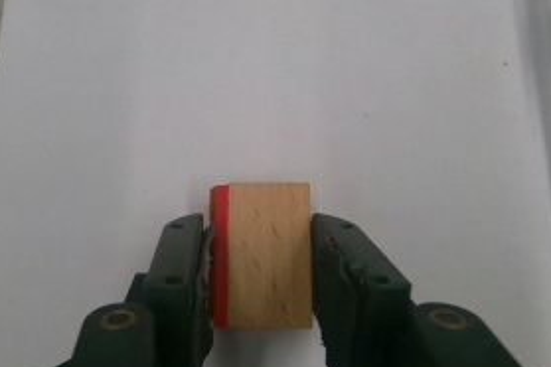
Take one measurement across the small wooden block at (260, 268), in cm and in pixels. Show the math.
Physical size ~ 2.9 cm
Endpoints: (260, 184), (260, 328)
Apparent size = 328 - 184 = 144 px
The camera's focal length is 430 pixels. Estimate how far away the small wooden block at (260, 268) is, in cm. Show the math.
Depth = focal length * physical size / apparent size = 430 * 2.9 / 144 = 8.7 cm
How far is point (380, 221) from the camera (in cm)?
12.0
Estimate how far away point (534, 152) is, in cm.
12.3
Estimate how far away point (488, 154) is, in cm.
12.3
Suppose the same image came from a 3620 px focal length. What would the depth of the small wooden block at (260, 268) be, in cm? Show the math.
Depth = focal length * physical size / apparent size = 3620 * 2.9 / 144 = 72.9 cm
